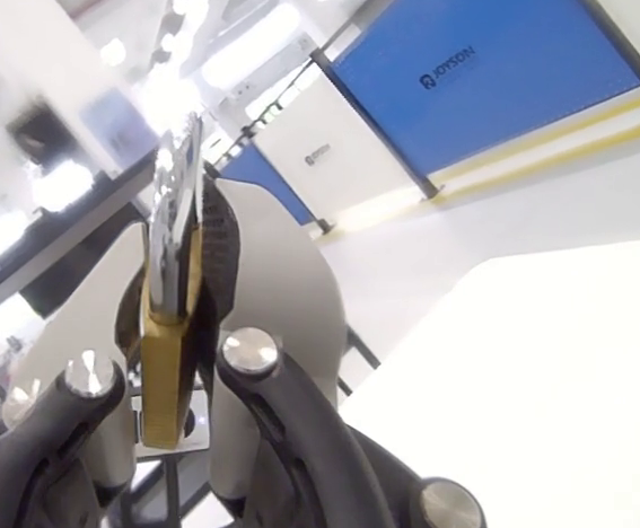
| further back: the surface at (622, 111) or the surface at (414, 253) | surface at (414, 253) |
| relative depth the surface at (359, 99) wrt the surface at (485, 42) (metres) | 0.78 |
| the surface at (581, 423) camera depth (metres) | 0.43 |
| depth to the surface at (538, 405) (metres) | 0.48 |
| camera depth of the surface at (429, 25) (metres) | 2.72 |
